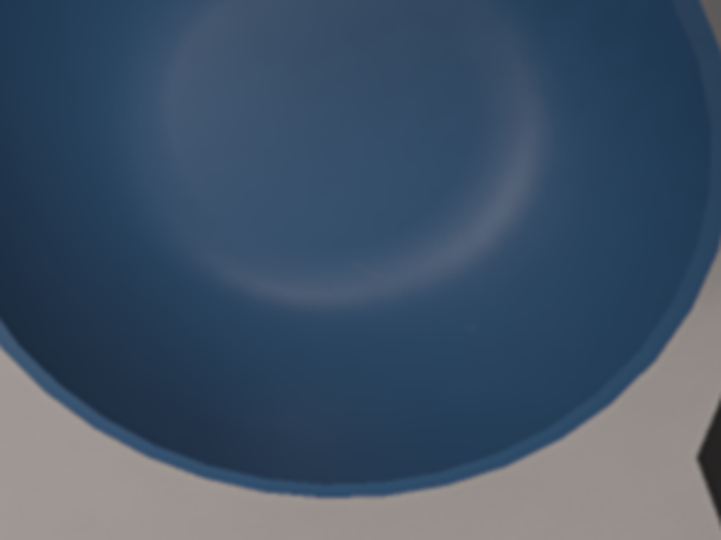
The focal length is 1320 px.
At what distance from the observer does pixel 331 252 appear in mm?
221

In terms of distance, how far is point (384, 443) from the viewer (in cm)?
22.0

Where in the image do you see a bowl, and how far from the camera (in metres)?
[326,135], 0.210 metres

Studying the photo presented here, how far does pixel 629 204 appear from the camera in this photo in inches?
7.91

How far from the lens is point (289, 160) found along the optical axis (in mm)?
212

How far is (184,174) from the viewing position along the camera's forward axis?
0.21 meters

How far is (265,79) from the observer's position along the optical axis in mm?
205
